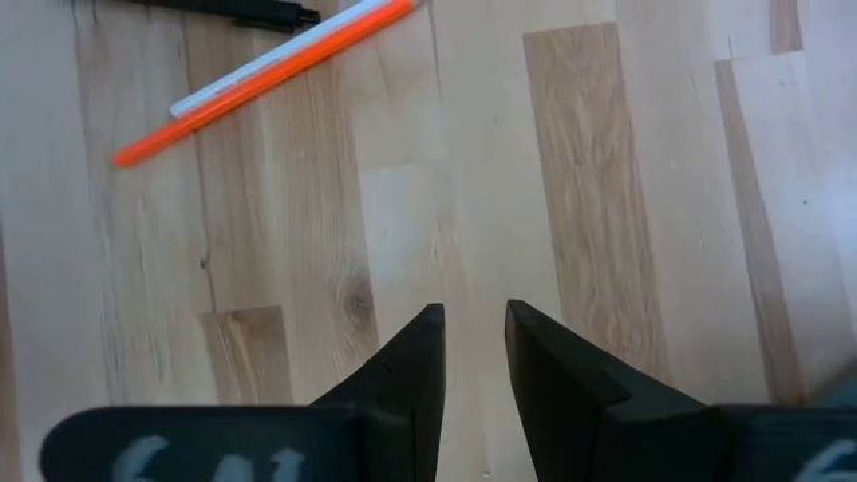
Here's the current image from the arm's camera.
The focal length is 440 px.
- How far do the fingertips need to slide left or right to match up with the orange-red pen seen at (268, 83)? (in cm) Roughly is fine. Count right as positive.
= -9
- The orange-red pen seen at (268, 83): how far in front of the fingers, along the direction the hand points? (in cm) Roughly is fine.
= 13
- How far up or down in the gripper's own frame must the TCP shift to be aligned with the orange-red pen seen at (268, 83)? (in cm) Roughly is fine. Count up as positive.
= 6
